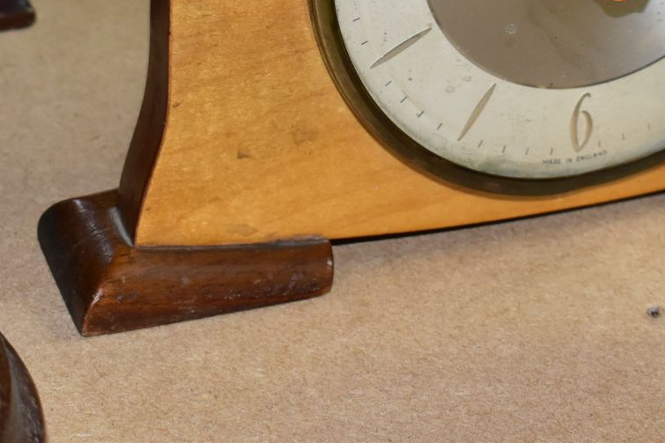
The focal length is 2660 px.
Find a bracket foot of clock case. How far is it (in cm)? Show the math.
Location: (166, 272)
Endpoints: (47, 260), (332, 284)
Size in pixels = sqrt((332 - 47)^2 + (284 - 260)^2) = 286 px
Real size: about 5.3 cm
Depth = focal length * real size / size in pixels = 2660 * 5.3 / 286 = 49.3 cm
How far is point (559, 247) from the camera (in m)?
0.529
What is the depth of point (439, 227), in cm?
52.0
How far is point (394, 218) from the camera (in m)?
0.513
